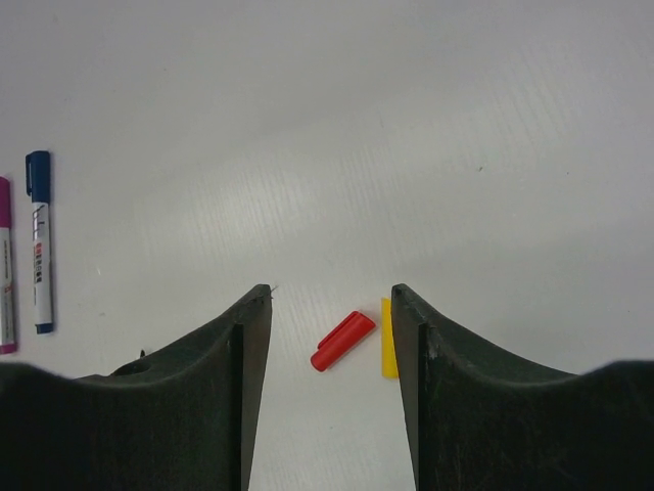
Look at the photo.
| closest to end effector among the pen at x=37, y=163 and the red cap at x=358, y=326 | The red cap. |
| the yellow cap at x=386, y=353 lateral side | Right. |
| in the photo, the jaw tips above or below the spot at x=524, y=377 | Above. |
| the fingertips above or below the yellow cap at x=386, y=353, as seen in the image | Above. |
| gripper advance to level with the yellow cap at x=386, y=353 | 10 mm. |
